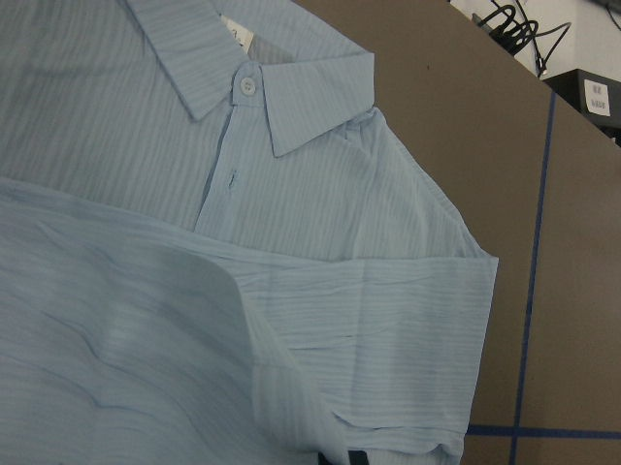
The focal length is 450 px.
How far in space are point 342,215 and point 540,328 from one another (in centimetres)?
31.2

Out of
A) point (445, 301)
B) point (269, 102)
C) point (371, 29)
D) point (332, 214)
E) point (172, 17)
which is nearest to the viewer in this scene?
point (172, 17)

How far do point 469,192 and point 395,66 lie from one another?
146mm

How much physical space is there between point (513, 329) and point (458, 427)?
145 millimetres

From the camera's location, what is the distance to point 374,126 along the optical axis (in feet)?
1.258

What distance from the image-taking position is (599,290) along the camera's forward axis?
1.983ft

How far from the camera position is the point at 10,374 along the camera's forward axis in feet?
0.744

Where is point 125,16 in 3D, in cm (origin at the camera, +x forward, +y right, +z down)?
(27.2, -11.2, -13.2)

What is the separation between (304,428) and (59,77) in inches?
8.87

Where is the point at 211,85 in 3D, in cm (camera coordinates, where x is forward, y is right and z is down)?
(30.1, -6.6, -10.0)

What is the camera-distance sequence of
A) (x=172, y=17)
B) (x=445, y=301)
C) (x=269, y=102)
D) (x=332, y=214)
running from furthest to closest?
(x=445, y=301)
(x=332, y=214)
(x=269, y=102)
(x=172, y=17)

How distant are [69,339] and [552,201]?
53.1 cm

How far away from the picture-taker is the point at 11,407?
8.88 inches

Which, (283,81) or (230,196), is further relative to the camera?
(283,81)

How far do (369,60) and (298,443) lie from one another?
31.4 centimetres

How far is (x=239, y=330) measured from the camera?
9.12 inches

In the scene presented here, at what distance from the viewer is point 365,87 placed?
1.246ft

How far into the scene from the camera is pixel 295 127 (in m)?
0.338

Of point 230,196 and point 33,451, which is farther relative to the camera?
point 230,196

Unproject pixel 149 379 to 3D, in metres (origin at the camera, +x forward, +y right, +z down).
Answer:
(0.262, -0.093, 0.084)

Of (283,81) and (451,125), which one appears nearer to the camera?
(283,81)

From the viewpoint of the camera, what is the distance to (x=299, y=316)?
0.329 metres

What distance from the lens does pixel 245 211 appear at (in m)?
0.311
